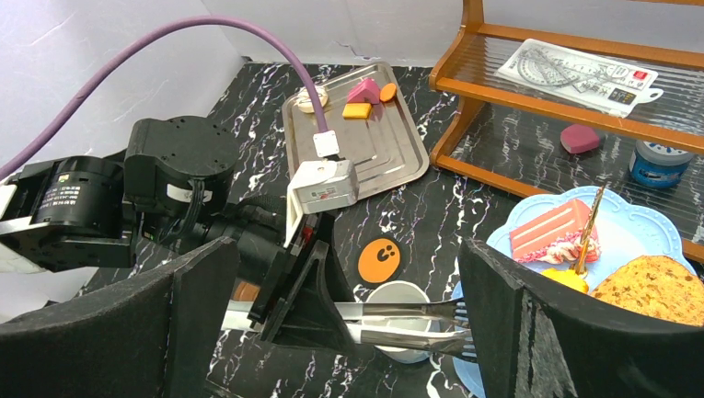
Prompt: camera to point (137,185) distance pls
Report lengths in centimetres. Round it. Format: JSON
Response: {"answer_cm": 27}

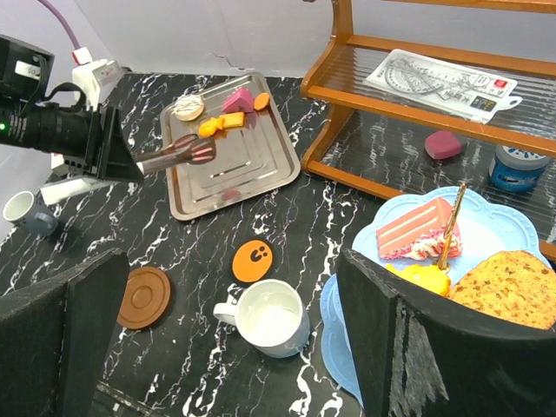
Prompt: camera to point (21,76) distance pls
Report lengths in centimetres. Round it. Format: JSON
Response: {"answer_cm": 39}

